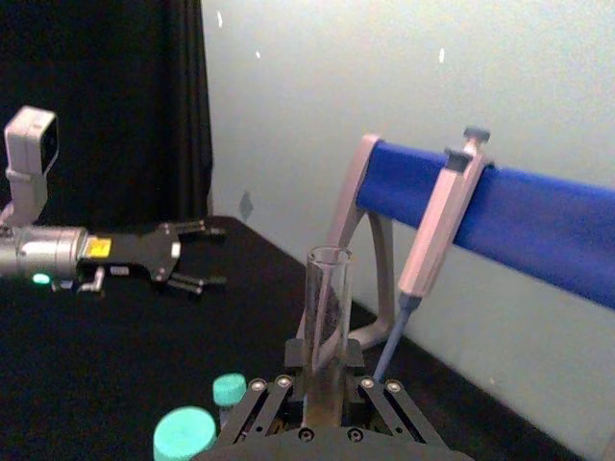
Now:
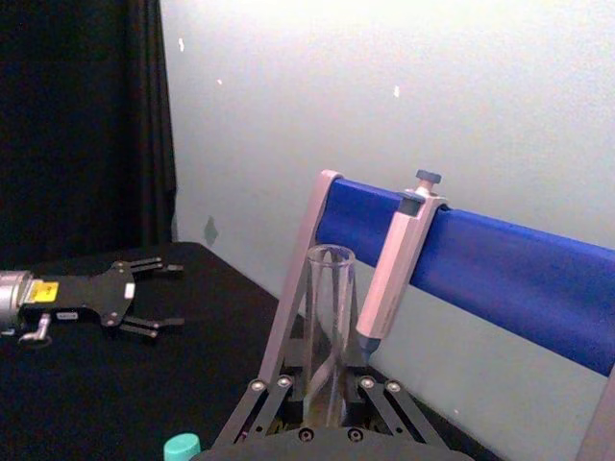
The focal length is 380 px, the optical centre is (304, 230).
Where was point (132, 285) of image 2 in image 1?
[177, 245]
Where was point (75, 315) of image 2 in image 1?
[126, 270]
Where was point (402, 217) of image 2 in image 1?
[448, 174]
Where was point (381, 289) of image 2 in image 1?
[425, 246]
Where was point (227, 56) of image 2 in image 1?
[265, 27]
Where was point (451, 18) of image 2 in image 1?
out of view
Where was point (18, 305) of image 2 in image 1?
[77, 259]
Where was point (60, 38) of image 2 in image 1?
[104, 14]
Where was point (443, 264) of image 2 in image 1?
[489, 222]
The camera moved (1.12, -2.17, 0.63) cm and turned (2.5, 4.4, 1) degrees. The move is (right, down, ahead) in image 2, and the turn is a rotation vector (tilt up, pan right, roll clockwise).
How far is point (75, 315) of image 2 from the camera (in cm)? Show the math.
In image 1: (126, 270)
Lens distortion: small
With the camera's turn undone = (126, 270) rotated by (-2.5, -4.4, -1) degrees = (89, 292)
Shift in y = 292 - 315 = -23 px
Pixels from centre = 292 - 230 = 62 px
Depth = (focal length * move down - pixels from centre * move ahead) / shift = (380 * (-2.17) - 62 * 0.63) / (-23) = (-824.6 - 39.06) / (-23) = -863.66 / (-23) = 37.6 cm
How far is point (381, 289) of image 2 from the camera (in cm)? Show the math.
In image 1: (425, 246)
Lens distortion: small
With the camera's turn undone = (425, 246) rotated by (-2.5, -4.4, -1) degrees = (394, 260)
Shift in y = 260 - 289 = -29 px
Pixels from centre = 260 - 230 = 30 px
Depth = (focal length * move down - pixels from centre * move ahead) / shift = (380 * (-2.17) - 30 * 0.63) / (-29) = (-824.6 - 18.9) / (-29) = -843.5 / (-29) = 29.1 cm
